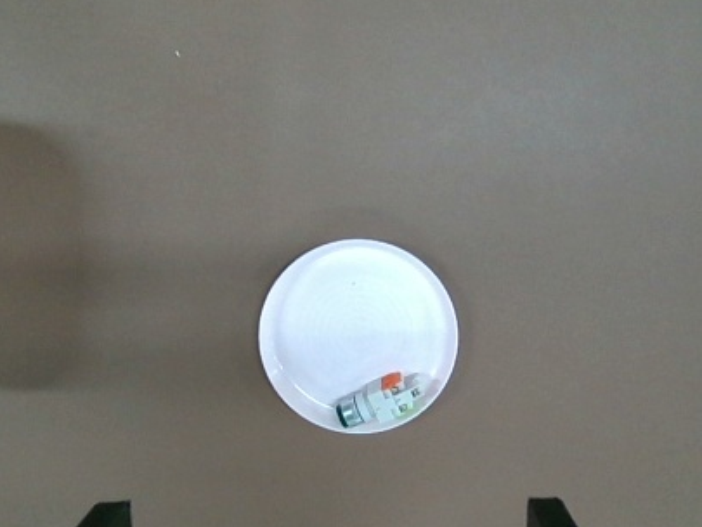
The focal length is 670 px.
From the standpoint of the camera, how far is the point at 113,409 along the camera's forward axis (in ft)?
2.16

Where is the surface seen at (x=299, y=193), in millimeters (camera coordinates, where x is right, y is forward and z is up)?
(-47, 621, 65)

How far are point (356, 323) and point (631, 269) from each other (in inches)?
10.27

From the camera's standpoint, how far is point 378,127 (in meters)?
0.61

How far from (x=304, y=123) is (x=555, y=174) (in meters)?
0.23

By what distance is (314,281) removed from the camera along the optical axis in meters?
0.62

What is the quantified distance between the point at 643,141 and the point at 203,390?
0.47 m

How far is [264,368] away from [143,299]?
0.13 meters

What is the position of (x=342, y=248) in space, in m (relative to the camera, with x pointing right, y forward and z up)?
(-0.007, 0.614, 0.013)

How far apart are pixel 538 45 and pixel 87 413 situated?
0.55 m

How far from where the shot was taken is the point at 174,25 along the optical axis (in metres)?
0.61

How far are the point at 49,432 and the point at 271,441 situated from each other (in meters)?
0.22

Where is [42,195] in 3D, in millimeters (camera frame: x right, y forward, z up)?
(-288, 635, 64)

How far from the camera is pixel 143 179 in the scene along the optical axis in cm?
62.8

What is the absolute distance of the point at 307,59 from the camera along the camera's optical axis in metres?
0.60

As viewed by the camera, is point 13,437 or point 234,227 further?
point 13,437

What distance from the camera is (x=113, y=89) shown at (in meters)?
0.62

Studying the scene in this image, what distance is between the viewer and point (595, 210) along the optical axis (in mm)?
608

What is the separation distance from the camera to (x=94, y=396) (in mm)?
659

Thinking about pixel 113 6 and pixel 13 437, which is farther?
pixel 13 437
